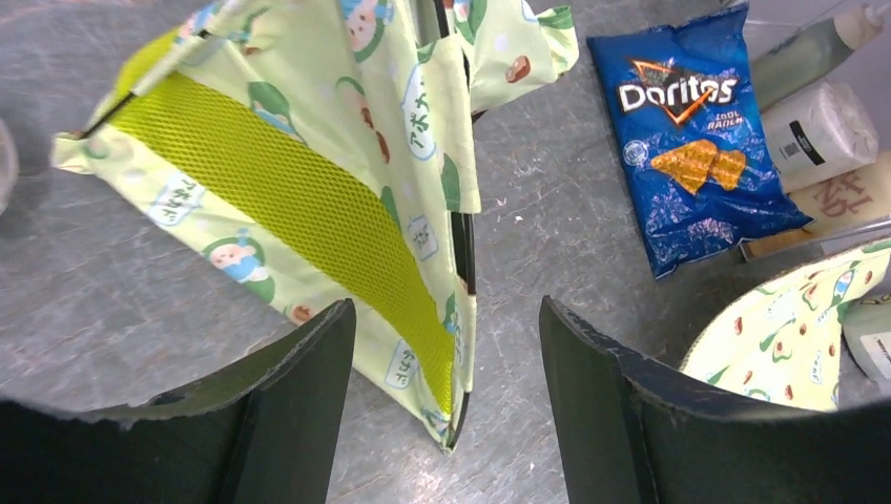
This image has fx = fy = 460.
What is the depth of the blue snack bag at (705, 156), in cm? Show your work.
Actual size ≈ 27.3 cm
Edge pixels: (667, 27), (731, 245)
Size in the image = √((731 − 667)² + (245 − 27)²) = 227 px
Distance from the camera = focal length × actual size / size in the image = 460 × 27.3 / 227 = 55.3 cm
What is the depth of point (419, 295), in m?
0.268
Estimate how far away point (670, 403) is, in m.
0.068
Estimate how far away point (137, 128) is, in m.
0.295
